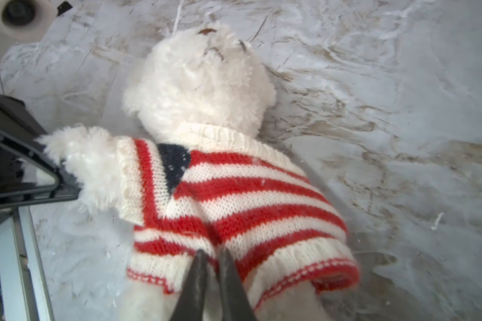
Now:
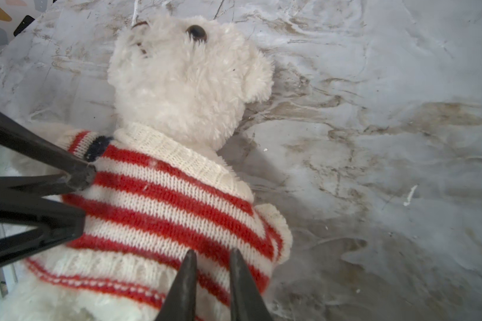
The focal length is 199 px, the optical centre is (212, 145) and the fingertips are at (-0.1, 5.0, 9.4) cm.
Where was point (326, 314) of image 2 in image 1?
out of view
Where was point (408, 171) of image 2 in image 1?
[435, 198]
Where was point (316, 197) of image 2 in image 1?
[349, 211]
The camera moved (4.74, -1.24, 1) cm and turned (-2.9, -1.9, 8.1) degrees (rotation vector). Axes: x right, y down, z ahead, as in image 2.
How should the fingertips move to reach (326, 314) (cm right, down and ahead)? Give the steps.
In image 1: out of view, so can't triangulate
Depth by eye ~ 13.7 cm
Right of the camera ~ 7.8 cm
Down from the camera ~ 10.9 cm
From the fingertips = (right, down, depth) - fingertips = (7.8, 10.9, 13.7) - (-0.1, 5.0, 9.4) = (7.9, 5.9, 4.3) cm
Between the fingers? no
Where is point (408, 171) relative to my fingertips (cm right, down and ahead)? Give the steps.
In image 1: (435, 198)
Lens distortion: small
Corrected for the turn = (435, 198) rotated by (2.9, 1.9, -8.1) degrees = (453, 156)
Disparity in x = 453 - 408 = 45 px
Pixels from centre = 453 - 212 = 241 px
Depth = (focal length * move right - pixels from centre * move ahead) / disparity = (199 * 4.74 - 241 * 1) / 45 = (943.26 - 241) / 45 = 702.26 / 45 = 15.6 cm
Right of the camera ~ 15.3 cm
Down from the camera ~ 1.9 cm
From the fingertips = (right, down, depth) - fingertips = (15.3, 1.9, 15.6) - (-0.1, 5.0, 9.4) = (15.4, -3.1, 6.2) cm
Between the fingers? no
